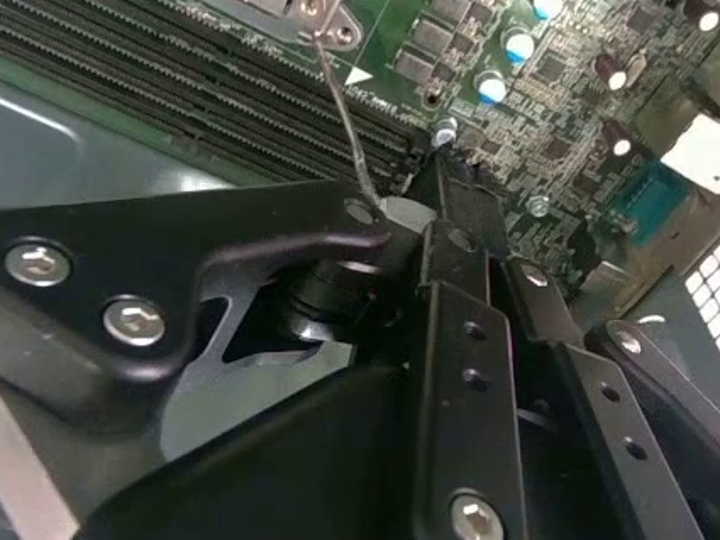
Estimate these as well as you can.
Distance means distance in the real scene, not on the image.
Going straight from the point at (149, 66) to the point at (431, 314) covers 15 cm.
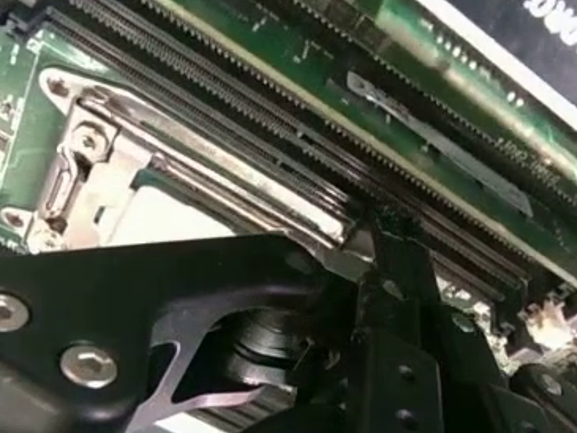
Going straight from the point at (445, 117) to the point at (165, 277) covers 8 cm.
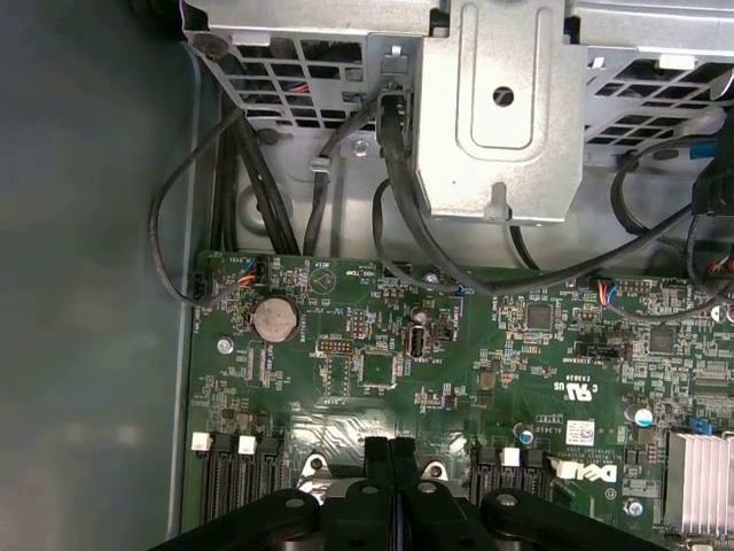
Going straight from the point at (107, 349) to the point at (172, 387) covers 6 cm.
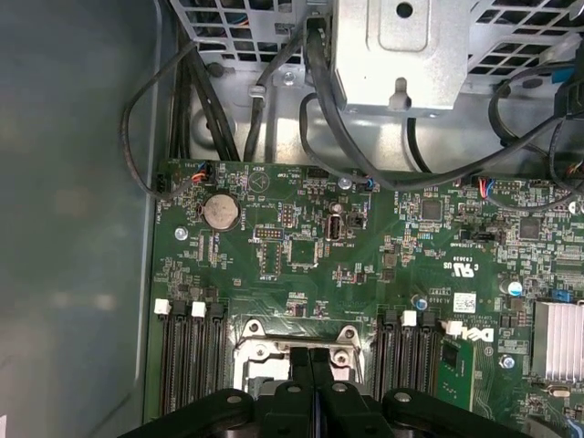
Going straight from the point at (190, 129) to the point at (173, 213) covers 6 cm.
